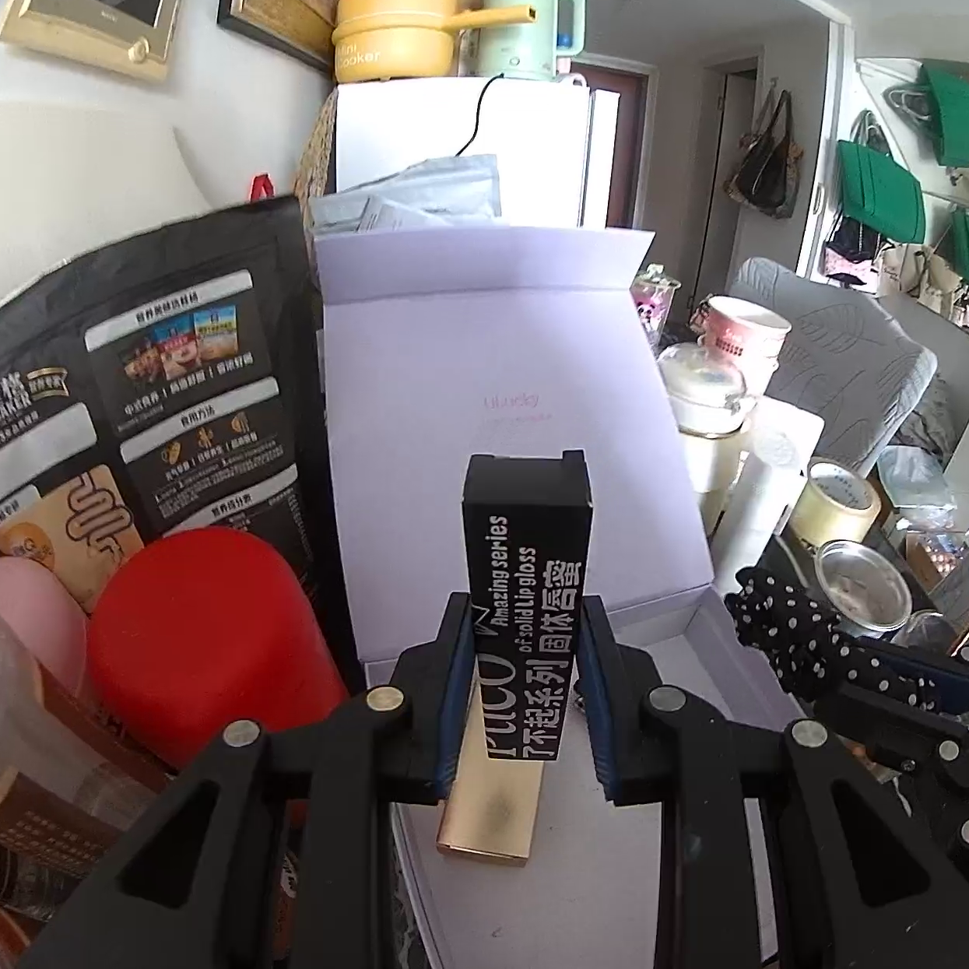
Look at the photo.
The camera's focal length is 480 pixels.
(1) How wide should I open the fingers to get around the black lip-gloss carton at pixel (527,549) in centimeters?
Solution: Around 2.5 centimeters.
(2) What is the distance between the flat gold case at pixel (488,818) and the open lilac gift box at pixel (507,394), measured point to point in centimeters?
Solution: Around 23.7 centimeters.
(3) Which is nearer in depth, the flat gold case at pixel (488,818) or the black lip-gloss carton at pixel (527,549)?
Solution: The black lip-gloss carton.
